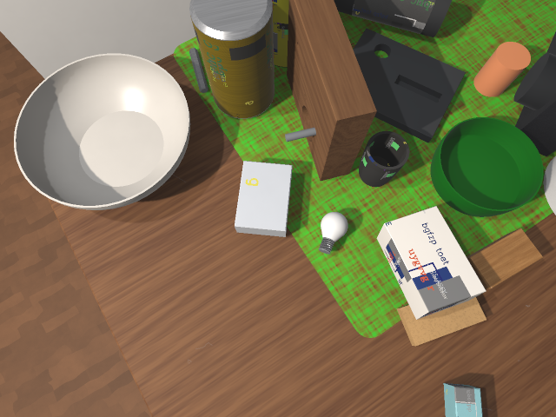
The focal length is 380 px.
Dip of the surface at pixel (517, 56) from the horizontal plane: 0 deg
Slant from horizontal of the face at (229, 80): 90 deg
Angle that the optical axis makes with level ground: 72 deg
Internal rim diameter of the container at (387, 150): 33 mm
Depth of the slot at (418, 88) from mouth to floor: 8 mm
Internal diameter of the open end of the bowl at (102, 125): 156 mm
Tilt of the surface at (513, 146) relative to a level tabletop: 82 deg
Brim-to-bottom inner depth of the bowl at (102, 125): 44 mm
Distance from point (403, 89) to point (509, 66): 99 mm
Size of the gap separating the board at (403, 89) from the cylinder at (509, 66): 14 mm
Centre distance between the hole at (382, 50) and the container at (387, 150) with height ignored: 141 mm
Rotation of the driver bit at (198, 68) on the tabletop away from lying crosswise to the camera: 74 deg
